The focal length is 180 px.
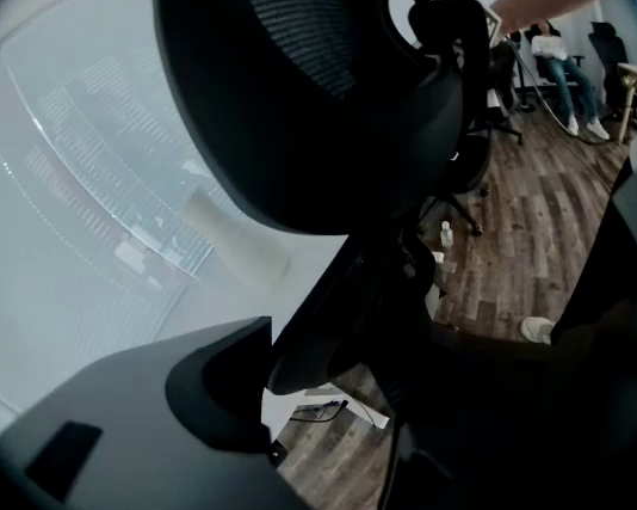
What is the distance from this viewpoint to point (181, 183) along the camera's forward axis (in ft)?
1.731

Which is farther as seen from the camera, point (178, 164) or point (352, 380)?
point (352, 380)

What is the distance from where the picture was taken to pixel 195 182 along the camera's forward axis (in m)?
0.558

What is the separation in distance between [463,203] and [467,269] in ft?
1.855

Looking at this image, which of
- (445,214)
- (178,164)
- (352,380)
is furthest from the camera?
(445,214)

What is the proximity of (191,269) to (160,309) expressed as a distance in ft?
0.639

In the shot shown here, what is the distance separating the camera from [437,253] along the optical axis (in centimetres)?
103.3

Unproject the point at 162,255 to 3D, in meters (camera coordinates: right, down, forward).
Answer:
(-0.546, 0.013, 0.522)

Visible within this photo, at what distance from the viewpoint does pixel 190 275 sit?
23.55 inches

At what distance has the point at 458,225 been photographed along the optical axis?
1.082 m

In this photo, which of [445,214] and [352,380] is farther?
[445,214]

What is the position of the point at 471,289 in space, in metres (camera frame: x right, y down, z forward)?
(0.887, 0.223, 0.857)

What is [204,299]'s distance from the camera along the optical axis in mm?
555

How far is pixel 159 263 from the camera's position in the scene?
51.7 cm

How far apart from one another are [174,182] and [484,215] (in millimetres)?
1768

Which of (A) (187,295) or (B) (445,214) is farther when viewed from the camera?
(B) (445,214)

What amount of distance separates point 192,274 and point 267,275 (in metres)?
0.340

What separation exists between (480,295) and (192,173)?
1.507 m

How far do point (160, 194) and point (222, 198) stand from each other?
0.231 metres

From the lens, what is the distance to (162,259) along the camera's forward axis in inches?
20.66

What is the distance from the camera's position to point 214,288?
0.563 metres

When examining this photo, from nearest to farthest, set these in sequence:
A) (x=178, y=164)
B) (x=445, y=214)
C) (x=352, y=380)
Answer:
(x=178, y=164) < (x=352, y=380) < (x=445, y=214)

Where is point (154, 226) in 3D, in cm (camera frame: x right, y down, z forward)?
(-56.3, -8.4, 48.9)
